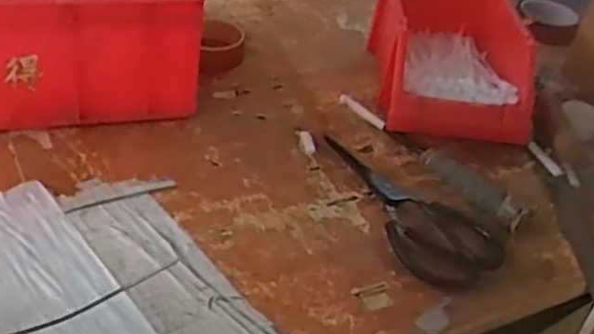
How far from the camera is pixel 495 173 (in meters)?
0.76

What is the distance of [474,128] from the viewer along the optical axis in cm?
76.4

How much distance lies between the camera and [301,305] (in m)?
0.57

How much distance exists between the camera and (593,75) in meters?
0.89

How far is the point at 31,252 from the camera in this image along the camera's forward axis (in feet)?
1.89

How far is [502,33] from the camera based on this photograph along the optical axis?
2.638 ft

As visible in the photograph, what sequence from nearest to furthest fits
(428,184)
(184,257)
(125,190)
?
1. (184,257)
2. (125,190)
3. (428,184)

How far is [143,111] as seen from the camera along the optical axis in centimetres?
73.4

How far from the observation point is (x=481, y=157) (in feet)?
2.56

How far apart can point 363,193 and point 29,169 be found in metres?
0.33

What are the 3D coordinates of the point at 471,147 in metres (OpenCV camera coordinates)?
(0.197, -0.022, 0.790)

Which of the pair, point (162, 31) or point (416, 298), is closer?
point (416, 298)

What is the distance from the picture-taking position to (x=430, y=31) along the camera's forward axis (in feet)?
3.09

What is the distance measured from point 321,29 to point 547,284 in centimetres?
49.2

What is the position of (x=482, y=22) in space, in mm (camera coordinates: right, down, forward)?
(221, -172, 832)

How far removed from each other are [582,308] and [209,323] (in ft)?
1.10

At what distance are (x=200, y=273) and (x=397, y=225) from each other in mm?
196

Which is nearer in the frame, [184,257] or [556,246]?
[184,257]

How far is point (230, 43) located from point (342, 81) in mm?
147

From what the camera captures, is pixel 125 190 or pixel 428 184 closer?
pixel 125 190

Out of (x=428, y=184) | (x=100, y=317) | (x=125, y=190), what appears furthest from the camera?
(x=428, y=184)

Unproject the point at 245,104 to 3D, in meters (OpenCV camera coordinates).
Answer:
(-0.060, -0.073, 0.797)

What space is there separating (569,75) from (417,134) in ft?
0.91
